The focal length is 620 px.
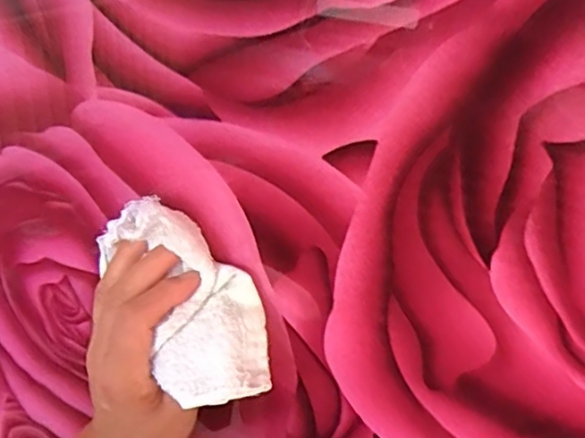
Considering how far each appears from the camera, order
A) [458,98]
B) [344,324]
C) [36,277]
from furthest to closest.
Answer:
[36,277], [344,324], [458,98]

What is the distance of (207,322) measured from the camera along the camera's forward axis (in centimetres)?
35.9

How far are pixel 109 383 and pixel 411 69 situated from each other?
0.789ft

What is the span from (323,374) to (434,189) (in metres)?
0.159

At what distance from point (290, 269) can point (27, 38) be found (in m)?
0.379

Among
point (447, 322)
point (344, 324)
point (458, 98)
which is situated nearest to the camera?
point (458, 98)

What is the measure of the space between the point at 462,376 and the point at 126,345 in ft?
0.621

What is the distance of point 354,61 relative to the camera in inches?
11.28

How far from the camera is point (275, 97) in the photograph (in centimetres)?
31.2

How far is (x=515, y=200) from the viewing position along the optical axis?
285 mm

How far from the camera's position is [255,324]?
1.189ft

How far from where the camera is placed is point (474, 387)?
34.2cm

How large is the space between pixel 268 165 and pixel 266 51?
61 mm

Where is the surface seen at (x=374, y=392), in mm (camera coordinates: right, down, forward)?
(50, 107, 379)

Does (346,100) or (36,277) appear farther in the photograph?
(36,277)

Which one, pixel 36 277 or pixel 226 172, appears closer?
pixel 226 172

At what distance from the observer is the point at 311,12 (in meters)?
0.285

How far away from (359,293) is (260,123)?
0.111 metres

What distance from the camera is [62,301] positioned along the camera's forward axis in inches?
18.53

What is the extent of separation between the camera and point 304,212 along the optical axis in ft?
1.109

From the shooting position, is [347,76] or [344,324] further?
[344,324]

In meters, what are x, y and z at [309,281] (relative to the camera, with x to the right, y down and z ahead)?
(0.010, 0.037, 0.366)

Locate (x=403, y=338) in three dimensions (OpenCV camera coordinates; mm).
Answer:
(64, 69, 354)
